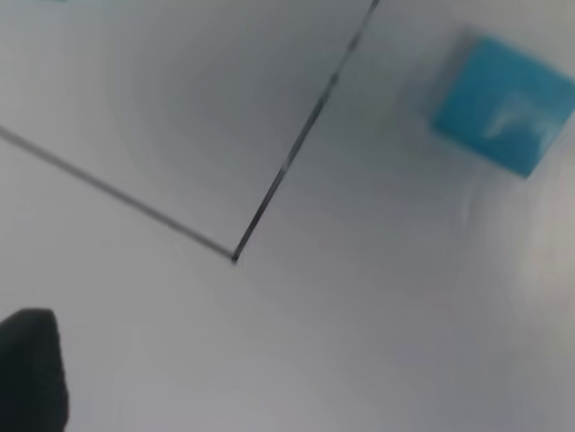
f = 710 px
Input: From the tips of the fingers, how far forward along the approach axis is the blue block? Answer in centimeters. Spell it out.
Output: Fourteen centimetres.
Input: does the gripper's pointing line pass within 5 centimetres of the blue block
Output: No.
